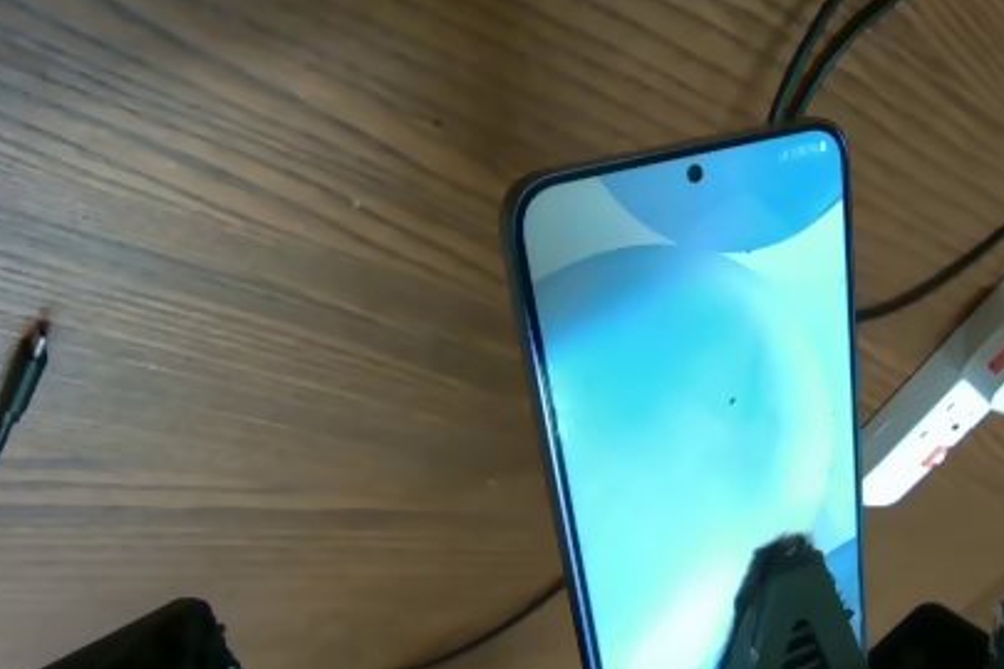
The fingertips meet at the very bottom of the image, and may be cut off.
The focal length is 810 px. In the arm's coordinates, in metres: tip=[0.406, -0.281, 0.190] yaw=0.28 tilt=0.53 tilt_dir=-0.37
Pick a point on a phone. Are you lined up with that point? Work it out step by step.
Phone: pixel (675, 246)
Where the gripper would land: (322, 34)
Error right in the image ≈ 0.044 m
Error up in the image ≈ 0.001 m
Image right, in the arm's axes = (cos(yaw), sin(yaw)) = (cos(0.28), sin(0.28)) = (0.961, 0.276)
Image up, in the arm's axes = (-sin(yaw), cos(yaw)) = (-0.276, 0.961)
Move = error right · image right + error up · image up = 0.044 · (0.961, 0.276) + 0.001 · (-0.276, 0.961) = (0.042, 0.013) m
New position = tip + move = (0.406, -0.281) + (0.042, 0.013) = (0.448, -0.268) m
Length of the move = √(0.042² + 0.013²) = 0.044 m
Lined up (within 0.02 m)? 0.044 ≥ 0.02, so no
